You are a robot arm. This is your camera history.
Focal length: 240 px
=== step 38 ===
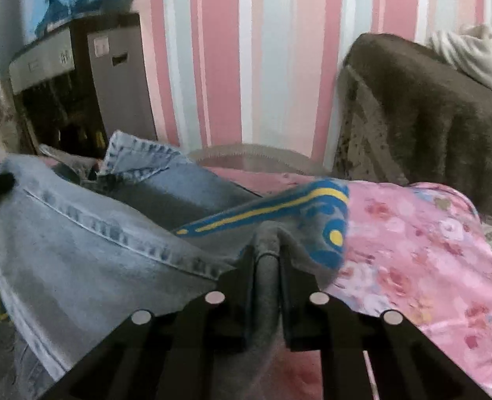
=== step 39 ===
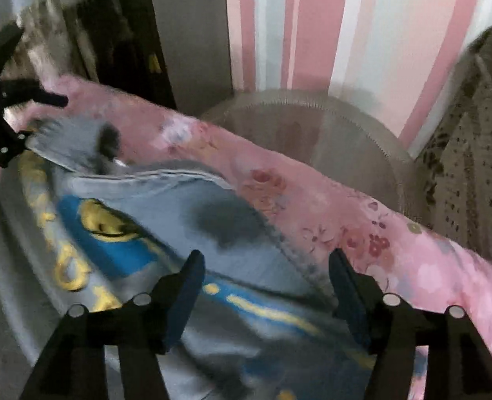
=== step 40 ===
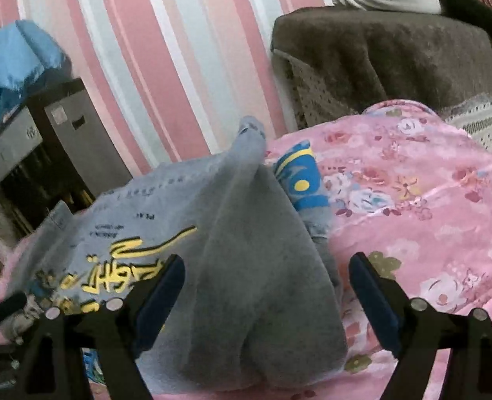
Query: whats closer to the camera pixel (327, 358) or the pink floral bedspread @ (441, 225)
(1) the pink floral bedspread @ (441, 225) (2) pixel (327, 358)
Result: 2
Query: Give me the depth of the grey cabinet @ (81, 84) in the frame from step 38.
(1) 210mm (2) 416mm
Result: 2
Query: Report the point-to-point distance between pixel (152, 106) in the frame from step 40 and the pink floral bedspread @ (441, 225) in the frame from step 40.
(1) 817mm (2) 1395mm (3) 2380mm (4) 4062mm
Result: 1
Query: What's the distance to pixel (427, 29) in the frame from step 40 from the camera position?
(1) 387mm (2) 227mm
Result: 2
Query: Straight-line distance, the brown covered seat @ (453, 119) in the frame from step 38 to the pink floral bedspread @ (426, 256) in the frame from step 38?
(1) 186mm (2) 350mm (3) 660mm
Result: 1
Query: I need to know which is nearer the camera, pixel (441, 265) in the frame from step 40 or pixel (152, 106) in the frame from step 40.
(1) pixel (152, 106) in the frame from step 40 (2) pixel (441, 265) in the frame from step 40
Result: 2
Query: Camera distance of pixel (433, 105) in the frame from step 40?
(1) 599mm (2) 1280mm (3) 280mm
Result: 3
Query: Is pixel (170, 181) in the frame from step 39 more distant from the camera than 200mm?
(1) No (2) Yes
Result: 1
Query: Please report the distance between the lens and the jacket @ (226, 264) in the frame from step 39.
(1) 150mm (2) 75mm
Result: 1
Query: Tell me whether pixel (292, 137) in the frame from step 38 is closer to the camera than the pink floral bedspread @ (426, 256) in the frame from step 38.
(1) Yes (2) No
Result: 2
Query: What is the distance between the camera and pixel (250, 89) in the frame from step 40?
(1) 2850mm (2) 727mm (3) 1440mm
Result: 2
